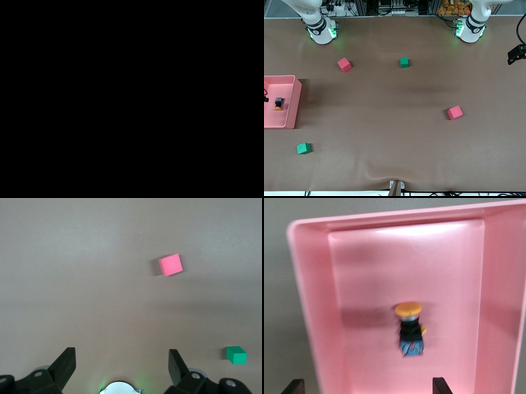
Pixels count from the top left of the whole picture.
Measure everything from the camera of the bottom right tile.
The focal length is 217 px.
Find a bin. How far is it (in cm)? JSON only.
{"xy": [310, 319], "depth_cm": 25.6}
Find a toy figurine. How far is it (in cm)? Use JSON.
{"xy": [410, 328], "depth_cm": 32.8}
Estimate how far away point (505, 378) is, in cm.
28.7
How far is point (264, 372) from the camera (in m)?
0.401
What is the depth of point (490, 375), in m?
0.327
